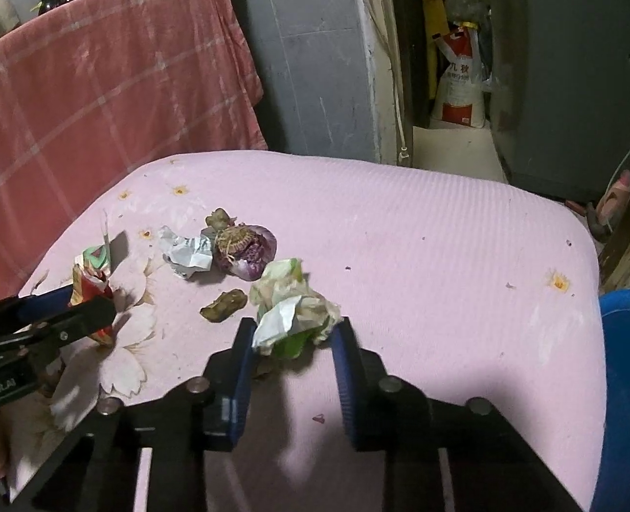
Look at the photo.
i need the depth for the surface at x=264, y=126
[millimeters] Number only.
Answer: 649
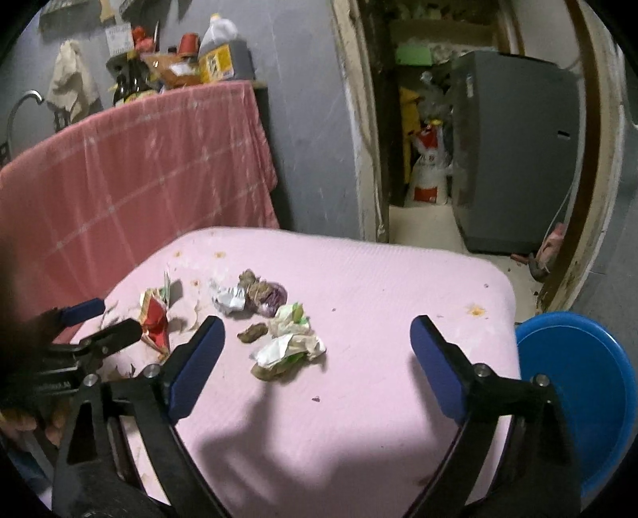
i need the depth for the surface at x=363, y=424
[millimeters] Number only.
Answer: 110
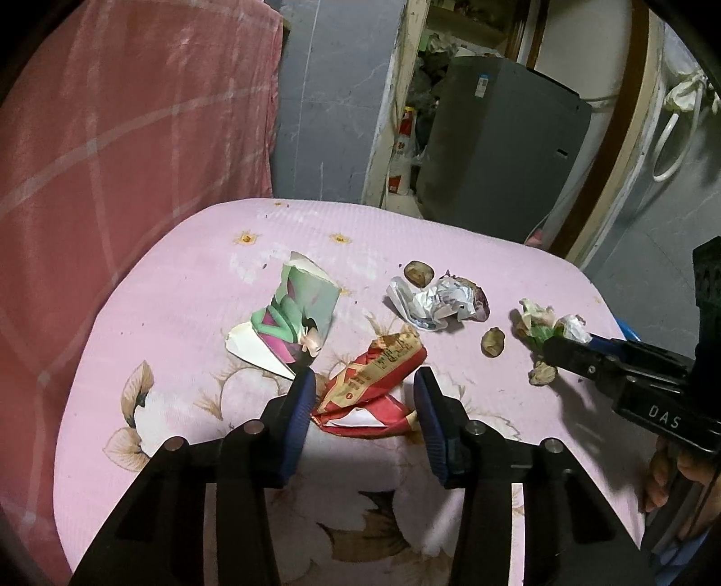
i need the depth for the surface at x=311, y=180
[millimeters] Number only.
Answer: 573
